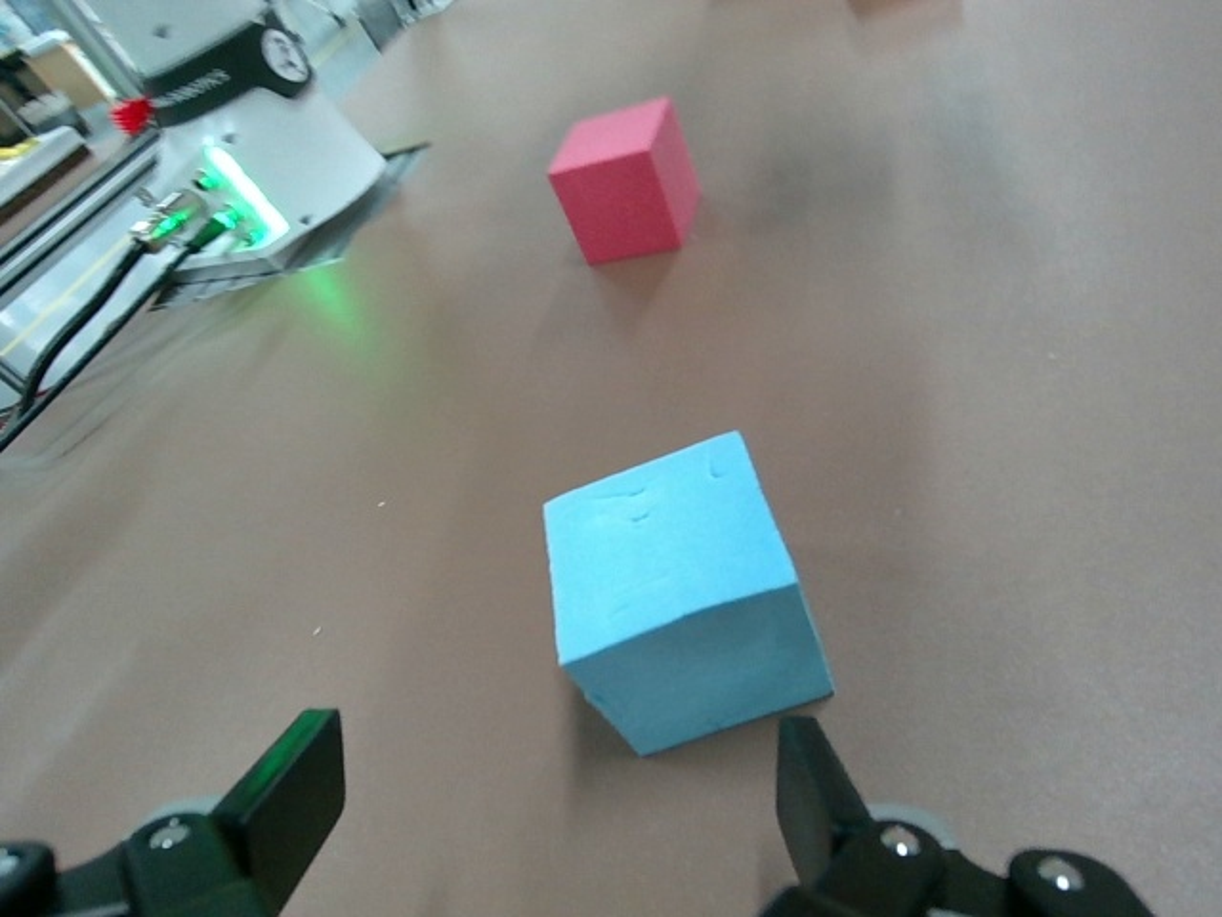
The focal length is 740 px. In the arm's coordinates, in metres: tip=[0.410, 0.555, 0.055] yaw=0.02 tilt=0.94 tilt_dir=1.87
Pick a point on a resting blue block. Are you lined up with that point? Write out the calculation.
Resting blue block: pixel (684, 629)
Spot straight below the gripper: (663, 825)
Error right in the picture: about 0.026 m
Error up in the picture: about 0.027 m
Picture right, in the arm's axes = (cos(yaw), sin(yaw)) = (cos(0.02), sin(0.02)) = (1.000, 0.020)
Picture up, in the arm's axes = (-sin(yaw), cos(yaw)) = (-0.020, 1.000)
Move = error right * picture right + error up * picture up = 0.026 * (1.000, 0.020) + 0.027 * (-0.020, 1.000) = (0.025, 0.028) m
Target = tip + move = (0.410, 0.555) + (0.025, 0.028) = (0.435, 0.583) m
Length of the move = sqrt(0.025^2 + 0.028^2) = 0.038 m
Lined up (within 0.02 m)? 0.038 >= 0.02, so no
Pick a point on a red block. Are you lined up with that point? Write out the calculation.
Red block: pixel (621, 172)
Spot straight below the gripper: (663, 825)
Error right in the picture: about 0.013 m (as if seen from straight overhead; perspective puts the point's pixel left of the landing spot)
Error up in the picture: about 0.307 m
Picture right, in the arm's axes = (cos(yaw), sin(yaw)) = (cos(0.02), sin(0.02)) = (1.000, 0.020)
Picture up, in the arm's axes = (-sin(yaw), cos(yaw)) = (-0.020, 1.000)
Move = error right * picture right + error up * picture up = 0.013 * (1.000, 0.020) + 0.307 * (-0.020, 1.000) = (0.007, 0.307) m
Target = tip + move = (0.410, 0.555) + (0.007, 0.307) = (0.417, 0.862) m
Length of the move = sqrt(0.007^2 + 0.307^2) = 0.307 m
Lined up (within 0.02 m)? 0.307 >= 0.02, so no
